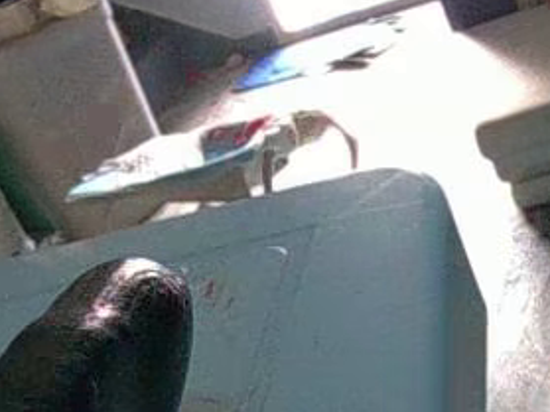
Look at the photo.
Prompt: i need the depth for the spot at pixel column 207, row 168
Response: About 138.4 cm.

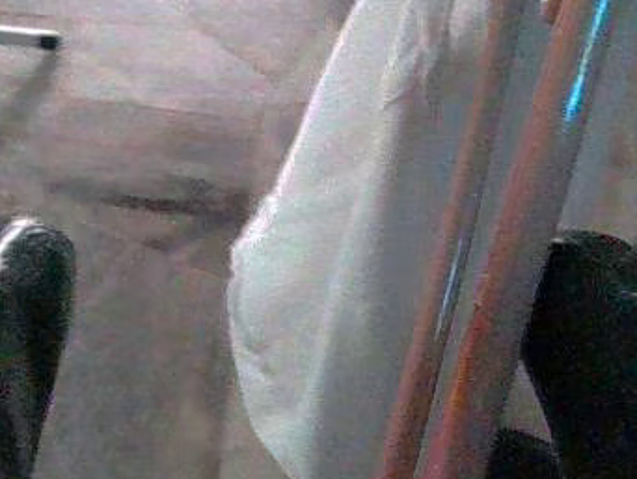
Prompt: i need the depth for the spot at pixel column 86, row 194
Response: About 88.8 cm.

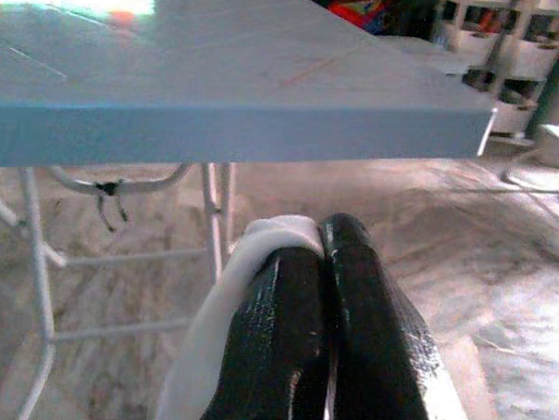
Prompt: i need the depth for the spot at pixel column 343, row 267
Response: About 7.3 cm.

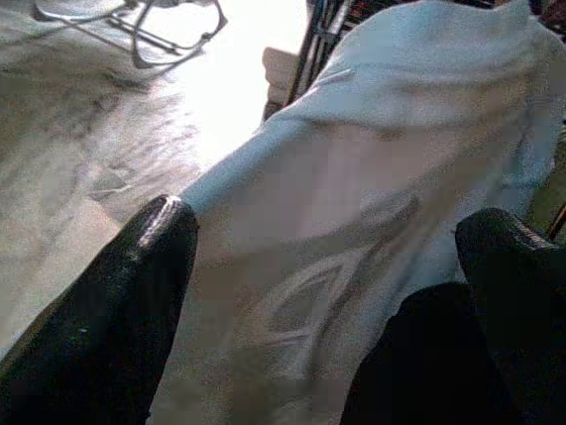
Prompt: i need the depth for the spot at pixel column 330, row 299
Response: About 22.1 cm.

